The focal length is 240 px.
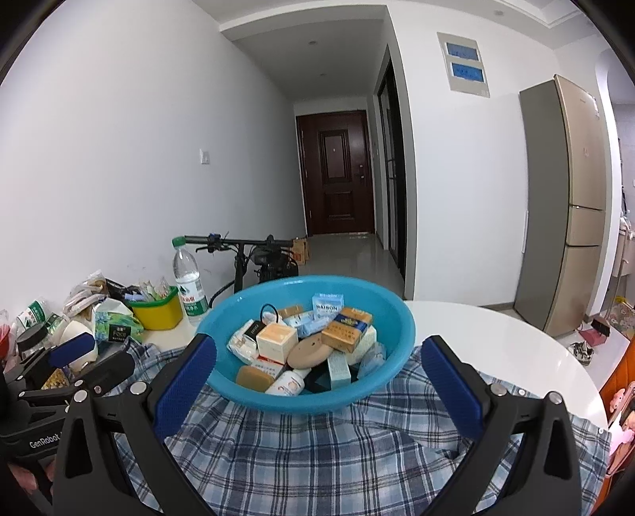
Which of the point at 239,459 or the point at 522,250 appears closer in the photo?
the point at 239,459

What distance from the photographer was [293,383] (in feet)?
1.043

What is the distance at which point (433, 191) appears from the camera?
1.383m

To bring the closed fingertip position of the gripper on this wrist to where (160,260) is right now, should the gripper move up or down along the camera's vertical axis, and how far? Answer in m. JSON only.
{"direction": "up", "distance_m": 0.057}

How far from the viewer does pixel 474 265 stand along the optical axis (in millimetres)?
1508

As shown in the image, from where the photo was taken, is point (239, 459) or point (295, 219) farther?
point (295, 219)

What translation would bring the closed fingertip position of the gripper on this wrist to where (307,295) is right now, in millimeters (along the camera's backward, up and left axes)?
(-386, -27, 19)

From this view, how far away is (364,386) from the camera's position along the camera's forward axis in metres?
0.232

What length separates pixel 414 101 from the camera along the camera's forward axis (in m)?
1.187

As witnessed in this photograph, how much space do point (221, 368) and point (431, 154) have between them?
1.557m

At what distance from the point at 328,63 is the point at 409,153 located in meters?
1.775

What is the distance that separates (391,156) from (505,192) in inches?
61.20

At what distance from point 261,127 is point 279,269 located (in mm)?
1550

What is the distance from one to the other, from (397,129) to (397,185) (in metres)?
0.624

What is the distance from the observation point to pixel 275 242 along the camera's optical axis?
3.486ft

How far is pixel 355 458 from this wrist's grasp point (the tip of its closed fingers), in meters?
0.220

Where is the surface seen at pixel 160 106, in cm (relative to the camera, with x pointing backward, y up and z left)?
(-79.9, 75.6, 74.3)

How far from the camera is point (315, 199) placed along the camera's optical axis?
4.161m

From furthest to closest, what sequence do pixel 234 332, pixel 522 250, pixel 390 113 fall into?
pixel 390 113
pixel 522 250
pixel 234 332

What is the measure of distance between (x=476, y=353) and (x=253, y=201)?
6.590ft

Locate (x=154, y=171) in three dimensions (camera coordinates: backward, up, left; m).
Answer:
(-0.852, 0.418, 0.722)

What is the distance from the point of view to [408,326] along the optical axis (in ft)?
1.057

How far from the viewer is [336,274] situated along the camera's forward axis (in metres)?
2.679

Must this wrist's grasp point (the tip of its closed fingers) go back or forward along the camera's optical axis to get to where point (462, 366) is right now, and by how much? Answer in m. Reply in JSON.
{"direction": "back", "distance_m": 0.054}

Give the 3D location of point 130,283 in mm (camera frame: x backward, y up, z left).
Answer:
(-746, -72, 724)

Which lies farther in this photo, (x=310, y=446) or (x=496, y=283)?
(x=496, y=283)

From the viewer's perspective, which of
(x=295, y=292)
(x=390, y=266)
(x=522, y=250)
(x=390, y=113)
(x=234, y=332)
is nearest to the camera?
(x=234, y=332)
